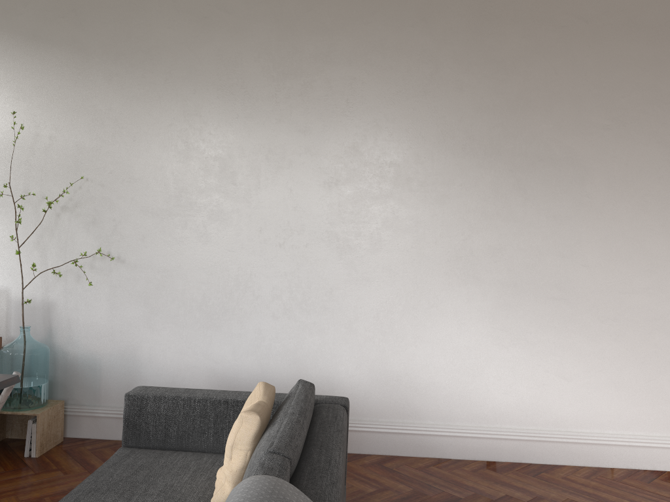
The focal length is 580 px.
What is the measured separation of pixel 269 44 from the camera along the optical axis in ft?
13.7

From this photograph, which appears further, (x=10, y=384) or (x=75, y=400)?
(x=75, y=400)

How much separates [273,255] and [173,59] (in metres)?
1.60

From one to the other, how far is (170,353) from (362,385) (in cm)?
144

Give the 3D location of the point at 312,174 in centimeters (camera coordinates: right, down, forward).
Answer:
(-16, -65, 420)

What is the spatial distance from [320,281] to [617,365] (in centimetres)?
221

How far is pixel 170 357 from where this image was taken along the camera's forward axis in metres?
4.29

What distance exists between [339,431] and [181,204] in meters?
2.29

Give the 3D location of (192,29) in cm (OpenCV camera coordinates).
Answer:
(-104, -170, 421)

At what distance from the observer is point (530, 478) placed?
3875mm

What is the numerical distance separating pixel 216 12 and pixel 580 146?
2778 mm

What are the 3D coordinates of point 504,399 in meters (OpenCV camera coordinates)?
(1.22, 0.98, 4.19)

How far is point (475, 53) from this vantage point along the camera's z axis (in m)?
4.13

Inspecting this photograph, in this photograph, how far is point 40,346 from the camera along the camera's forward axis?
4030 millimetres

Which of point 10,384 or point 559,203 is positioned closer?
point 10,384

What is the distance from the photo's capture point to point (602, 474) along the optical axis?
157 inches

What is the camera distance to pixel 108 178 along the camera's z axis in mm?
4265

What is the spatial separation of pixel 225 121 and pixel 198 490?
2622 millimetres

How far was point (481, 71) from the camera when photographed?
13.6 feet

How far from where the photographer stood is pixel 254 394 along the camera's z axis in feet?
9.01
